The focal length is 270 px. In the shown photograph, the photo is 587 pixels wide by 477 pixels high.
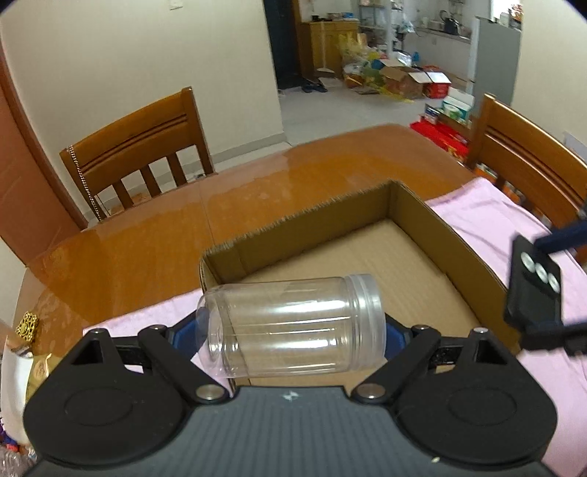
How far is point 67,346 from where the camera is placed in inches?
11.12

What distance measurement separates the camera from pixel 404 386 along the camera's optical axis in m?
0.06

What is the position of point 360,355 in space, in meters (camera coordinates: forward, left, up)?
(0.105, -0.029, -0.045)

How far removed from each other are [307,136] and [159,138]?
5.550 ft

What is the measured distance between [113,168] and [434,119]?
1762 mm

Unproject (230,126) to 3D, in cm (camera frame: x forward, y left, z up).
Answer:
(185.8, 44.4, 89.2)

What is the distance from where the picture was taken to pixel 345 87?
2949mm

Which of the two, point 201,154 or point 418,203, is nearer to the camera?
point 418,203

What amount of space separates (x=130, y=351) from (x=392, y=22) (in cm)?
443.5

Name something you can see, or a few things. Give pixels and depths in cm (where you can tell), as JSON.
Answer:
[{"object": "glossy table", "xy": [183, 219], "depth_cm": 42.4}, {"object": "clear jar", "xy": [293, 326]}]

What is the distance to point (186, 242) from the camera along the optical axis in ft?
1.27

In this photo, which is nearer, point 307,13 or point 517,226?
point 517,226

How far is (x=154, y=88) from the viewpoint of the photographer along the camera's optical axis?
141.5cm

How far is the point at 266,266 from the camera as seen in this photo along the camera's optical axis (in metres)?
0.32

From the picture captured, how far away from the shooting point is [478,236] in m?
0.32

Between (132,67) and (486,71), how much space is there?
2.46 meters

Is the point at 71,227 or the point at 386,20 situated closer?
the point at 71,227

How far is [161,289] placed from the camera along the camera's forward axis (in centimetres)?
33.5
